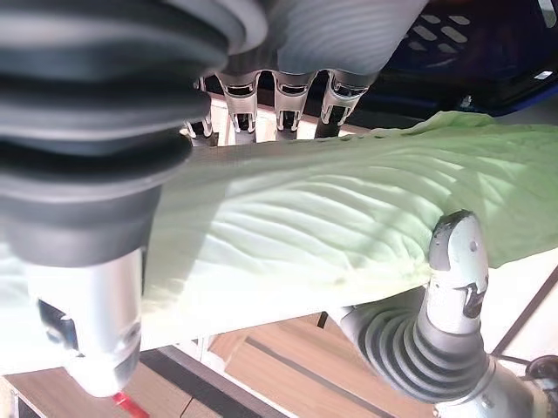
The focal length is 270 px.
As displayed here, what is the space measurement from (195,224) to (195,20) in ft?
0.18

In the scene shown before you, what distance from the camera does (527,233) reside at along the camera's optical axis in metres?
0.12

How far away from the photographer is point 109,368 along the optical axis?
0.265 feet

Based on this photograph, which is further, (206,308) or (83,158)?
(206,308)

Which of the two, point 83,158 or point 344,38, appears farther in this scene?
point 344,38

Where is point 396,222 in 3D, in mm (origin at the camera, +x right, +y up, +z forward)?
(49, 0, 104)

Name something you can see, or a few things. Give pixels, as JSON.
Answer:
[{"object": "cabbage", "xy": [349, 209]}]

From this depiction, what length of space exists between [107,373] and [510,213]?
164mm

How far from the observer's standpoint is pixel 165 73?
0.05 m

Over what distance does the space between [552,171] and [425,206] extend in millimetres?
69

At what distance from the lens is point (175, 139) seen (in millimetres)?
61

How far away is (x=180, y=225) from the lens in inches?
3.53

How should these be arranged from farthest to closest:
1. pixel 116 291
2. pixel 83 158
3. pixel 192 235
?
pixel 192 235 > pixel 116 291 > pixel 83 158

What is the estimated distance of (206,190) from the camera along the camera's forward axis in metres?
0.09

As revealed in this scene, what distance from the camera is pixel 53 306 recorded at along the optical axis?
6.4 cm

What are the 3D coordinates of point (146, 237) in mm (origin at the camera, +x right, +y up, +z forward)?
(-31, -4, 71)

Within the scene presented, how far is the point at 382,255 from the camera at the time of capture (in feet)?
0.34

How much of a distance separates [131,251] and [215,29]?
0.170 ft
